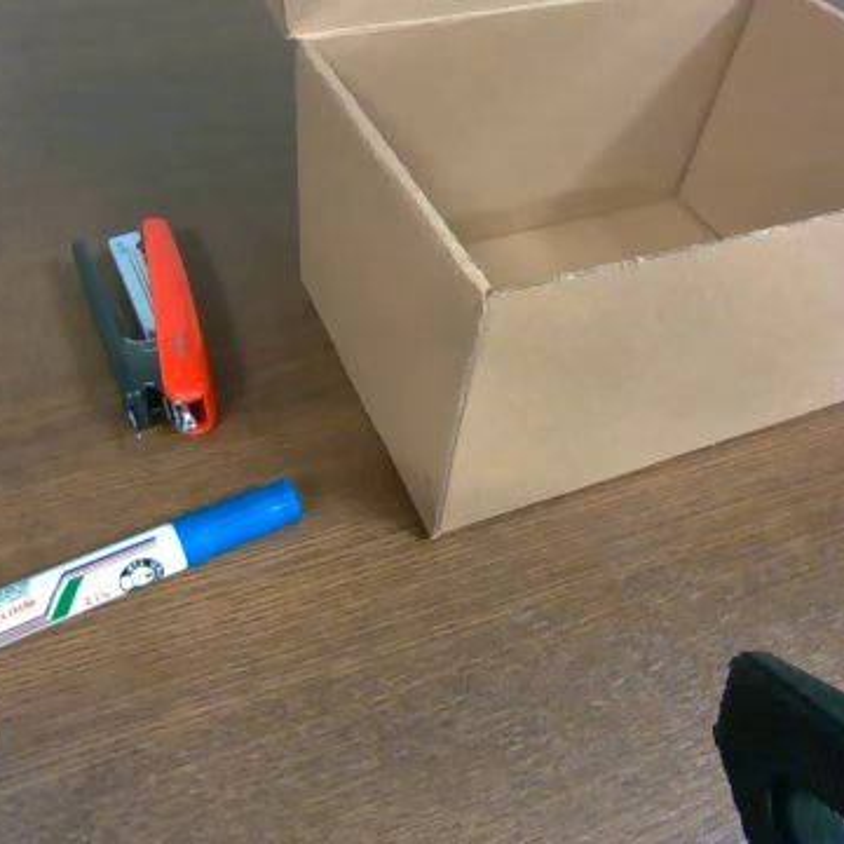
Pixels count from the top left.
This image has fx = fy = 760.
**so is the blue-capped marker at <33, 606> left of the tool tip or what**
Yes.

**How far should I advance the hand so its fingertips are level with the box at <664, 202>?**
I'd say 29.7 centimetres.

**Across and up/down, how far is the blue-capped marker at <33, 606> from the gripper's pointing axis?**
Move the gripper 9.0 centimetres left and 6.6 centimetres down.

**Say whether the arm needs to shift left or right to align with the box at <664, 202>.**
Right, that's it.

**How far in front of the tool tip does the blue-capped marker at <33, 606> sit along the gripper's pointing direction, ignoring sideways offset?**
9.6 centimetres forward.

